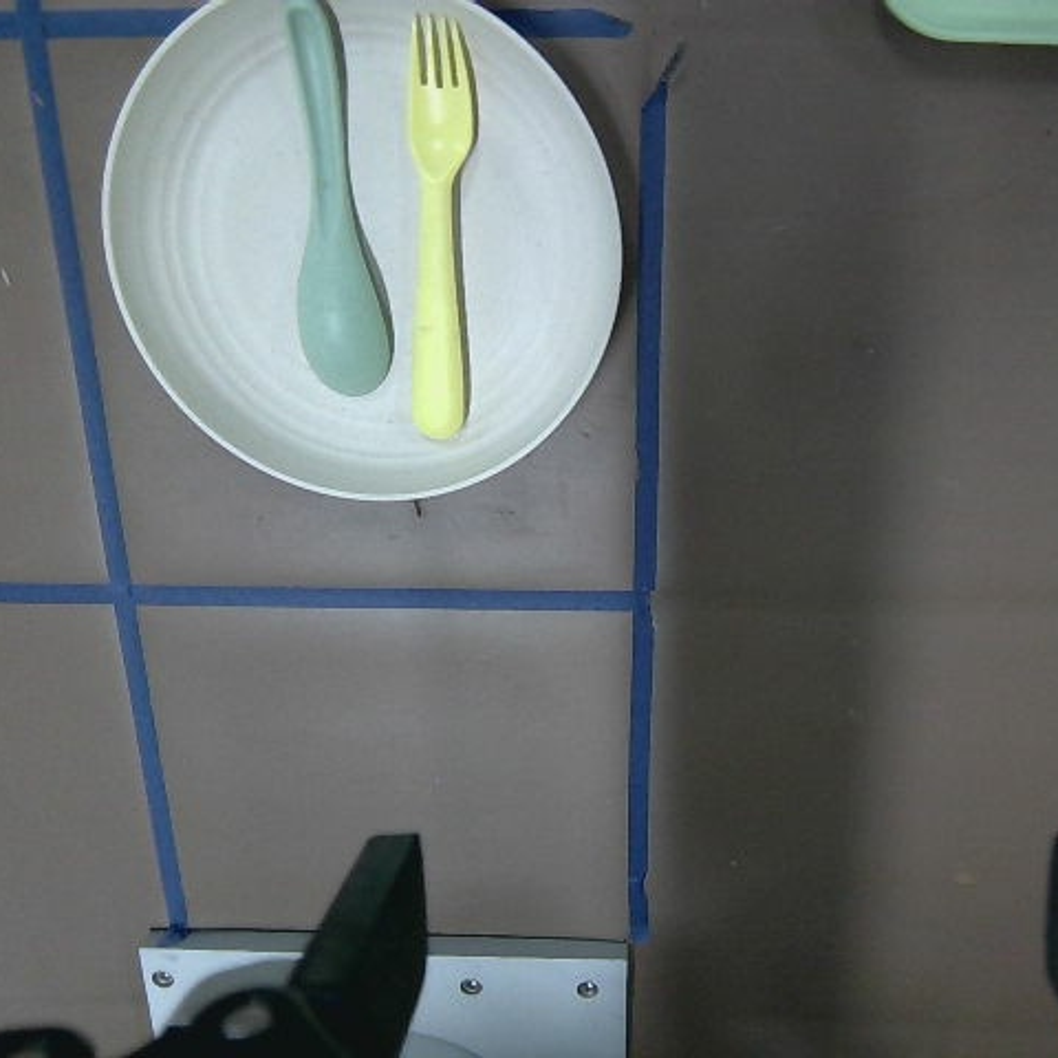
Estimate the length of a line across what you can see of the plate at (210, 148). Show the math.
Physical span ≈ 20.4 cm
Edges: (106, 250), (620, 250)
Span in pixels = 620 - 106 = 514 px
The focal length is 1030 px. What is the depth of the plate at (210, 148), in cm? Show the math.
Distance = focal length * physical span / span in pixels = 1030 * 20.4 / 514 = 40.9 cm
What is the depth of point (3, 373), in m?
0.448
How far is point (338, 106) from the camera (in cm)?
40.3
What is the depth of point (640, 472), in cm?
45.8
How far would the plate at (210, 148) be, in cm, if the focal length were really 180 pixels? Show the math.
Distance = focal length * physical span / span in pixels = 180 * 20.4 / 514 = 7.1 cm
